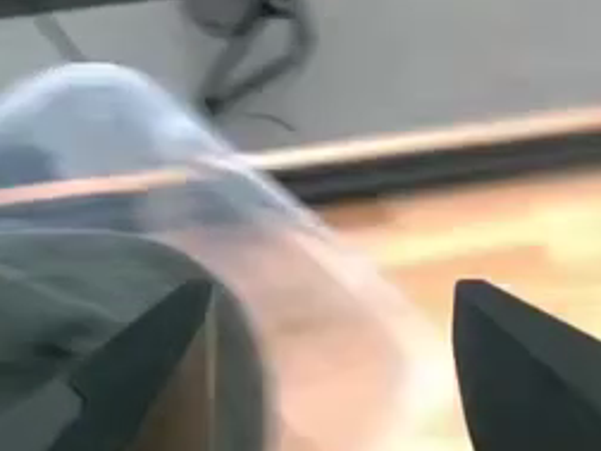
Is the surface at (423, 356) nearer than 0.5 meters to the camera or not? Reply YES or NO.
YES
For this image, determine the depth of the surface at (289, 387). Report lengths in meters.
0.384 meters
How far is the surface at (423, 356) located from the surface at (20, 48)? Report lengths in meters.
1.528 meters
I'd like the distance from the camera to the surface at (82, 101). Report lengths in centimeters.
28.6 centimeters
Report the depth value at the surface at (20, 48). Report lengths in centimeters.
157.1 centimeters
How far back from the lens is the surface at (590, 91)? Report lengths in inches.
61.1 inches
